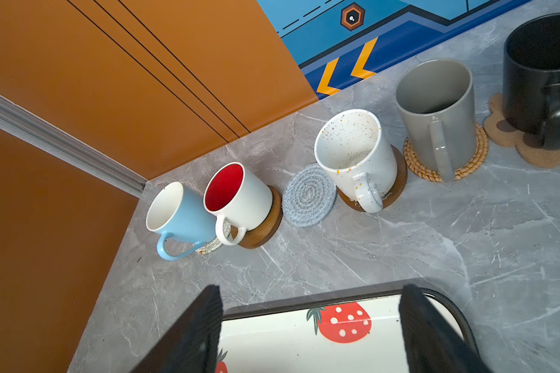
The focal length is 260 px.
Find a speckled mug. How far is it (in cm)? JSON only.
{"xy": [353, 151], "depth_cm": 40.1}
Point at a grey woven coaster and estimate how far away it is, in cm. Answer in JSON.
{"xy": [308, 198], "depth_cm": 43.5}
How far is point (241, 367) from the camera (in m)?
0.342
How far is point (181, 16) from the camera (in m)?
0.470
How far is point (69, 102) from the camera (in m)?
0.594
